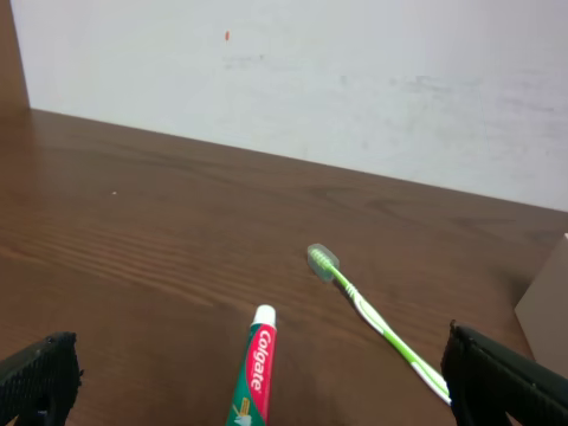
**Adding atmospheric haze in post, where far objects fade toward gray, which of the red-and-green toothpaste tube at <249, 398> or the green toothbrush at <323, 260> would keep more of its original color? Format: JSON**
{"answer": "the red-and-green toothpaste tube"}

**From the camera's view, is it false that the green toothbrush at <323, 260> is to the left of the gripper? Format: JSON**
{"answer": "yes"}

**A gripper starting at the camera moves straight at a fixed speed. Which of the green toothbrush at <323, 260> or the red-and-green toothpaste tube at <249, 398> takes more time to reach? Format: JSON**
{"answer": "the green toothbrush"}

